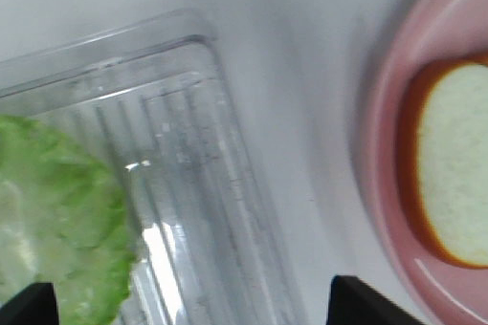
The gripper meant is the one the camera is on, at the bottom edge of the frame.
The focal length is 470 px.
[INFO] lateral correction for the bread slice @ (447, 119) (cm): 11.3 right
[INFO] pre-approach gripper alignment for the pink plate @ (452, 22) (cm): 12.0 right; 6.6 up
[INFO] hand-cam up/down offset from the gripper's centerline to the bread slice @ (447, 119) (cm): 2.8 up
